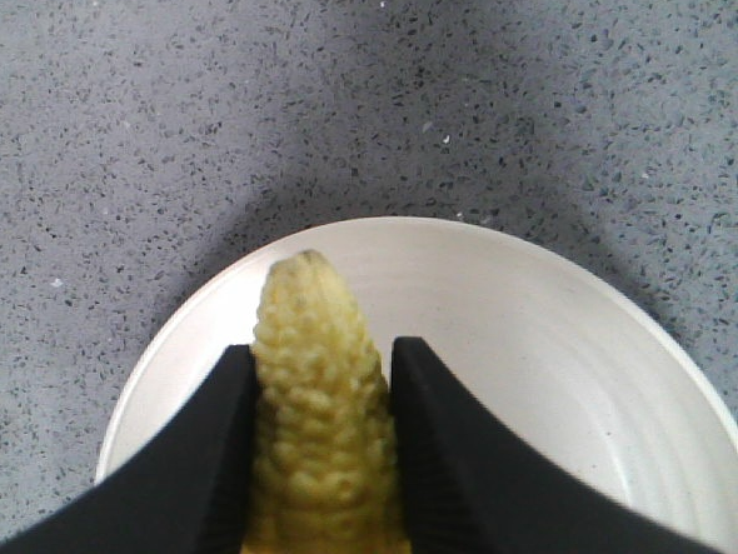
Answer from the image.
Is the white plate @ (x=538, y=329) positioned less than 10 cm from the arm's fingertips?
Yes
